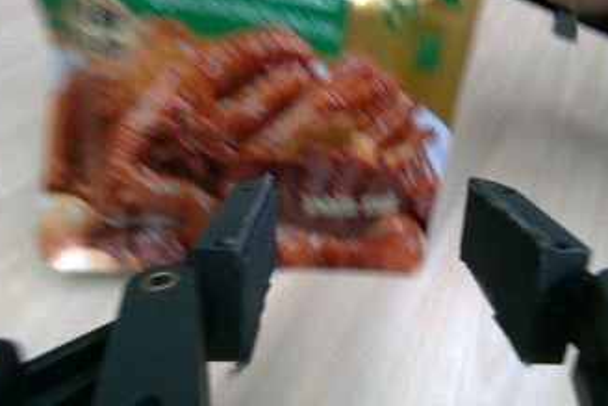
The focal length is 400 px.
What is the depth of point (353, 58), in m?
0.151
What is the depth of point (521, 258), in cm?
7.6
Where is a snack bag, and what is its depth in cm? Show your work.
Location: (249, 69)
Edge pixels: (50, 116), (447, 116)
Apparent size = 447 − 50 = 397 px
Real size ≈ 15.7 cm
Depth = focal length × real size ÷ apparent size = 400 × 15.7 ÷ 397 = 15.8 cm
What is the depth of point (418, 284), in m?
0.192
